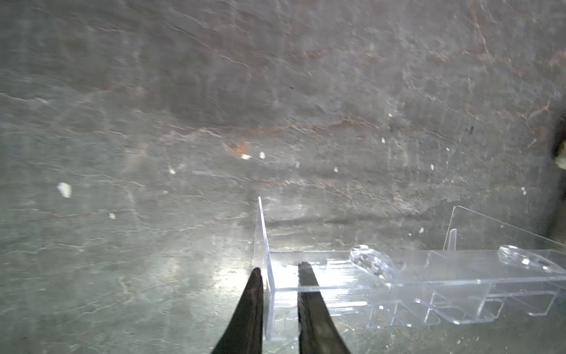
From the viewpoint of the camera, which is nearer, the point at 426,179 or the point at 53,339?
the point at 53,339

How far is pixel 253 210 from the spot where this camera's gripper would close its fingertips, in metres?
0.088

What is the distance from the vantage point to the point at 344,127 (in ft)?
0.615

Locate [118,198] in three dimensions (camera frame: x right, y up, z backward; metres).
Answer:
(-0.125, -0.022, -0.151)

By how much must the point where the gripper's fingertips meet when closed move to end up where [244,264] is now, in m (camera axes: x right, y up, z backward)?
(-0.034, -0.032, -0.089)

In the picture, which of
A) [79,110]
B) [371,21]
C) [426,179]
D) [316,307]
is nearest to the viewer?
[316,307]

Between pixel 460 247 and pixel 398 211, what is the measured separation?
0.374 feet

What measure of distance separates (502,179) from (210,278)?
1.183ft

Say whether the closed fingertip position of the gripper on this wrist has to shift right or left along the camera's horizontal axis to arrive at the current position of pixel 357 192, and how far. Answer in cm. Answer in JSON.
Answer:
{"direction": "right", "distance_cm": 7.6}

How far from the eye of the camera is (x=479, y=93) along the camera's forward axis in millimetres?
223

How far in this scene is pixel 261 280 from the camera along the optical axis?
80 millimetres

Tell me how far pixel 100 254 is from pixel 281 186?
0.494ft

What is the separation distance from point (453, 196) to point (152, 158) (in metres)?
0.316

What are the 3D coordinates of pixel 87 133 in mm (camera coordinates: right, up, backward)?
(-139, 23, -140)

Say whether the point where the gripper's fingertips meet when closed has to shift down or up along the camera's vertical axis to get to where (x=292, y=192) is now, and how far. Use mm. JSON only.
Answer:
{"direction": "up", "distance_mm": 30}

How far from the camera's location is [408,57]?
0.194 m

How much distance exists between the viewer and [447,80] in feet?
0.687

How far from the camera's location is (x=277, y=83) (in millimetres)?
167

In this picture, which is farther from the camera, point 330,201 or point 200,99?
point 330,201

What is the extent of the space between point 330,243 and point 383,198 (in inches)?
2.84

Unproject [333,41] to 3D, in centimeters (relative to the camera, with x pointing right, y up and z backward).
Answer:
(4.4, 10.3, -17.4)

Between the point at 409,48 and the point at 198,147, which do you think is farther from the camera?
the point at 409,48

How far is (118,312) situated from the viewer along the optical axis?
0.532 ft

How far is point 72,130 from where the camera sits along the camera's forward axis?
13.8cm

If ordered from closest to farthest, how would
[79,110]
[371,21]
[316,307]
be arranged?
[316,307]
[79,110]
[371,21]

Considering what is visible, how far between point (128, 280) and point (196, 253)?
0.055 meters

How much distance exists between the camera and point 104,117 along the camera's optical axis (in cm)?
14.1
